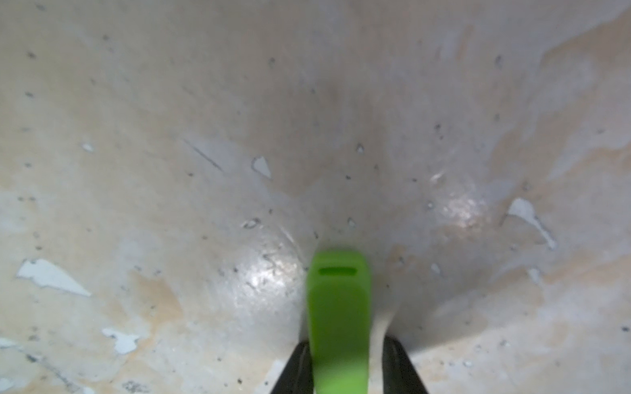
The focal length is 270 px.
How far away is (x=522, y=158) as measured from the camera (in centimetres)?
6.2

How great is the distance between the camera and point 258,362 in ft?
0.311

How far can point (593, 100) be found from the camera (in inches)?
2.22

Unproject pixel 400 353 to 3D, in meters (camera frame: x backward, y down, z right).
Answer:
(-0.082, 0.045, 0.027)

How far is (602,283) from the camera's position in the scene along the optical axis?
7.3 cm

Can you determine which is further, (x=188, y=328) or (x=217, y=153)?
(x=188, y=328)

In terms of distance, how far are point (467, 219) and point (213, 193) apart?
0.067 m

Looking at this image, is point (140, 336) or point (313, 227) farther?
point (140, 336)

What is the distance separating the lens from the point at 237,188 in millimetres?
72

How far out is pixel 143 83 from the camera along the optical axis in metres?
0.065

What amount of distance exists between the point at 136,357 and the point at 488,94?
0.132 metres

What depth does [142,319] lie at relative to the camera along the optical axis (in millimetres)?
92

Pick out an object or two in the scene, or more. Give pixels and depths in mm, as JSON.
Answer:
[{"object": "green flash drive", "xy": [339, 329], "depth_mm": 77}]

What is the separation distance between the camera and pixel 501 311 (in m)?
0.079

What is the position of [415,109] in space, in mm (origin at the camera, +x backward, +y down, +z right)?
(-61, -19, 23)

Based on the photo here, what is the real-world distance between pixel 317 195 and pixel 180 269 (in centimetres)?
4.7

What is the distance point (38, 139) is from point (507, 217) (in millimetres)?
119
